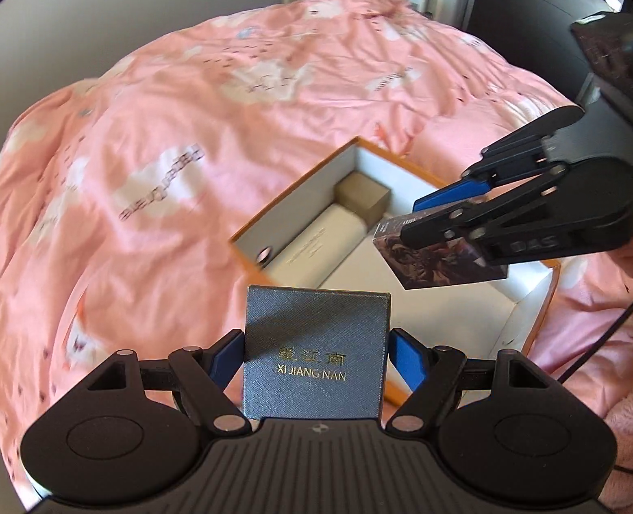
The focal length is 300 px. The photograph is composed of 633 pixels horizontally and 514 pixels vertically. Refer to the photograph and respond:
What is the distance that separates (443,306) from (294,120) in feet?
1.28

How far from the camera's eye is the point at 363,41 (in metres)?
0.69

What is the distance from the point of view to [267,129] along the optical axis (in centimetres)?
50.1

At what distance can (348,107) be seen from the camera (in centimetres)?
51.1

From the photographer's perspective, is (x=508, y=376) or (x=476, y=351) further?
(x=476, y=351)

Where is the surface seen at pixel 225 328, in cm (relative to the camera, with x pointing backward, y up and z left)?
(-34.8, -8.5, 11.0)

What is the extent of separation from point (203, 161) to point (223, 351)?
1.287ft

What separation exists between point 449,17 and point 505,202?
2.20 m

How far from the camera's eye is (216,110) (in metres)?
0.47

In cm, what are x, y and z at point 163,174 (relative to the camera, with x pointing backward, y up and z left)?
(-42.2, 13.0, 23.9)

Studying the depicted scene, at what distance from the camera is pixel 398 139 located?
0.47m

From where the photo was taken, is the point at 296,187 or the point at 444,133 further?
the point at 444,133

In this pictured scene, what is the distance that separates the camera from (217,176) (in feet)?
1.43

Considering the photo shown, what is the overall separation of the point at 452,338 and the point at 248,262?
0.26m

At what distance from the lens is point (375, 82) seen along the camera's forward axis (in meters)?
0.57

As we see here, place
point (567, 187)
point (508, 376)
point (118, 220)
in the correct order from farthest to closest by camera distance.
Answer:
point (118, 220) → point (567, 187) → point (508, 376)

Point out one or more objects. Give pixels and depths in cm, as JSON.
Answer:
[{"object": "white packet", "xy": [314, 243], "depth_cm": 38.4}, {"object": "pink printed quilt", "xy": [176, 133], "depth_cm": 42.5}, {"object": "small tan box", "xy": [364, 194], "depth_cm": 38.4}, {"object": "open orange box", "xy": [253, 224], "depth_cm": 30.5}]

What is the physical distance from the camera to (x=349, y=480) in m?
0.04
